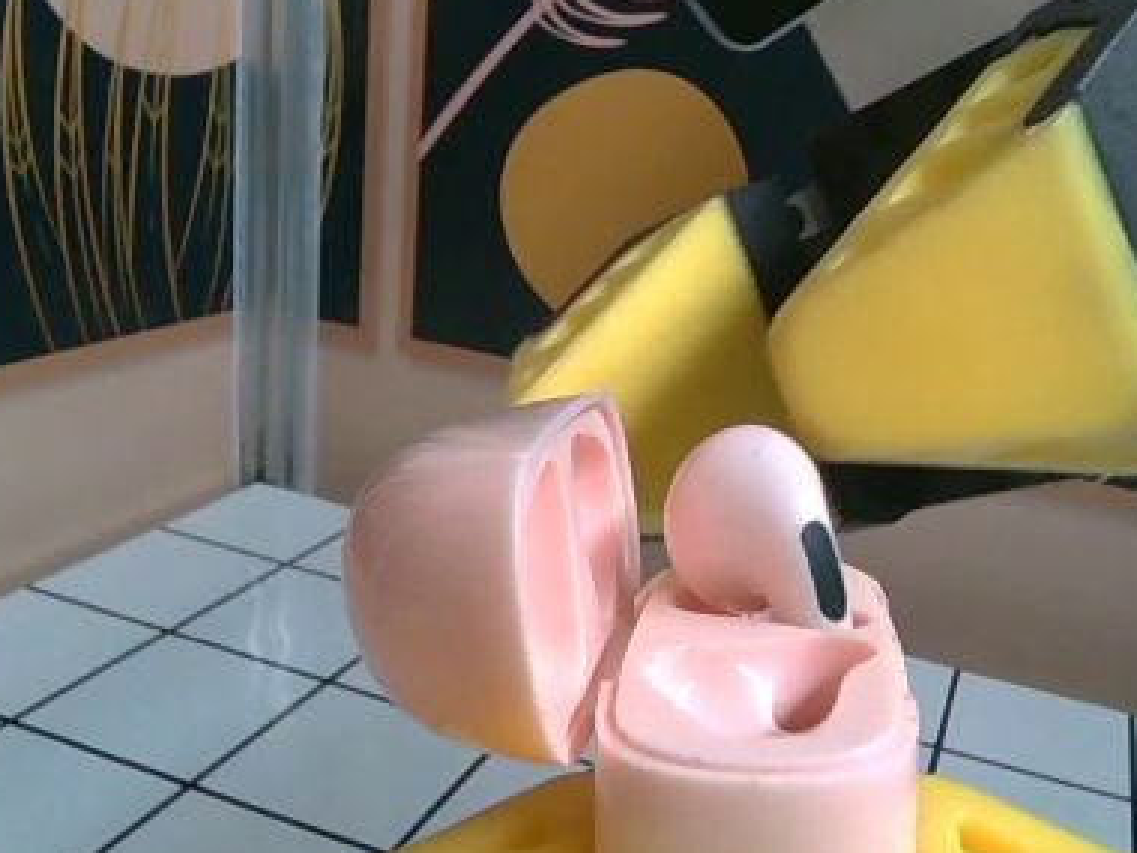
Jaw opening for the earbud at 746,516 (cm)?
about 1.3 cm
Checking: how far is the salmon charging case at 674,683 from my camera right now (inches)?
about 3.1 in
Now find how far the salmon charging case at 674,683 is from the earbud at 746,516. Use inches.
about 0.6 in
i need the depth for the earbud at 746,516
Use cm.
about 8.9 cm
